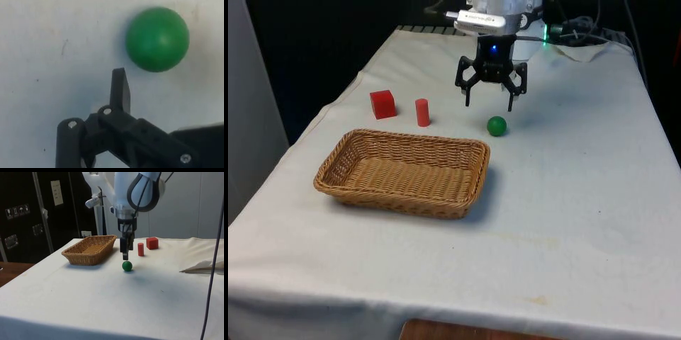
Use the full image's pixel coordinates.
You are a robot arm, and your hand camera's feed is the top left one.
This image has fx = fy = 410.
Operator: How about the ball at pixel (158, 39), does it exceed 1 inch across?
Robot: yes
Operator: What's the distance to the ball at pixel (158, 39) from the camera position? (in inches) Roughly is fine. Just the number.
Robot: 10
